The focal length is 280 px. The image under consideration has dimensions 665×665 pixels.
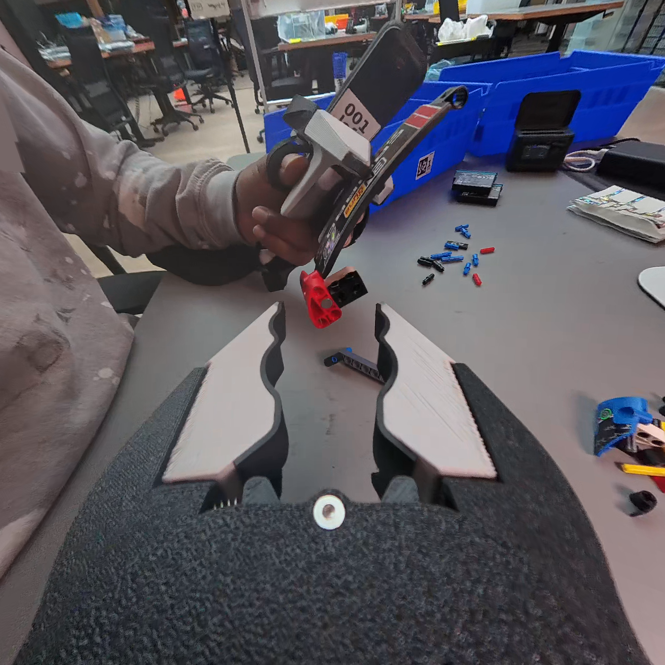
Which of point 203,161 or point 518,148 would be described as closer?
point 203,161

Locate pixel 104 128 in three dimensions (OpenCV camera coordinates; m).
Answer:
(-2.188, -1.959, 2.677)

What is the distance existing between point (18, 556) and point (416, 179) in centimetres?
54.3

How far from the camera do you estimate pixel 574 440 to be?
0.583ft

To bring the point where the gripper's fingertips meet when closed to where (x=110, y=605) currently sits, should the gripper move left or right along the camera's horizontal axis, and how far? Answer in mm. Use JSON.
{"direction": "left", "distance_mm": 33}

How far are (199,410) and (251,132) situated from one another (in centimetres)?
412.7

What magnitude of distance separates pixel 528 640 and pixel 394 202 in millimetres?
449

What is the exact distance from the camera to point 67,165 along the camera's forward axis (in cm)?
26.6

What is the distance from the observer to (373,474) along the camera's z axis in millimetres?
174

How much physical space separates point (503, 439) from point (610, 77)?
0.68 m

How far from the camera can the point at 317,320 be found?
0.492 ft

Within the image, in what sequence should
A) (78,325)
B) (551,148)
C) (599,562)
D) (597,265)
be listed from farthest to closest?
(551,148)
(597,265)
(78,325)
(599,562)

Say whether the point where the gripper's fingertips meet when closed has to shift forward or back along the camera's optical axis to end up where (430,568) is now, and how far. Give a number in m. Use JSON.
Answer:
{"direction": "back", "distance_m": 0.108}

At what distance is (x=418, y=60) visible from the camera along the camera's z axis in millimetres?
206

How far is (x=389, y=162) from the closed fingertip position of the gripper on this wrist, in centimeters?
7.1

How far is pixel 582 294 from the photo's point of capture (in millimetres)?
259

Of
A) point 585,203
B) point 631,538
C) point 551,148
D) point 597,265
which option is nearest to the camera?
point 631,538

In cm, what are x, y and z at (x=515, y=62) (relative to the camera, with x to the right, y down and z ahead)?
(36.9, -54.2, 56.1)

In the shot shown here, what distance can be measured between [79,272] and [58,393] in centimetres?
12.1

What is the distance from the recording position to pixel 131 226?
0.31 meters

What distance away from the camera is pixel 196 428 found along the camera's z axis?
7.2 centimetres

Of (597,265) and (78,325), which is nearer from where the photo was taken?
(78,325)

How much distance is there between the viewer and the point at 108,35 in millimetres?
3130

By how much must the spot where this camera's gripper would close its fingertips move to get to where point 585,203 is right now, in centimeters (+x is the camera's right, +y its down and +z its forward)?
(31.0, -14.3, 18.8)

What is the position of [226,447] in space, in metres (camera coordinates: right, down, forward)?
(-0.026, 0.028, 0.067)

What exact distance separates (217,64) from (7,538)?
225.20 inches

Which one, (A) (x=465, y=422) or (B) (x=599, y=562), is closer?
(B) (x=599, y=562)
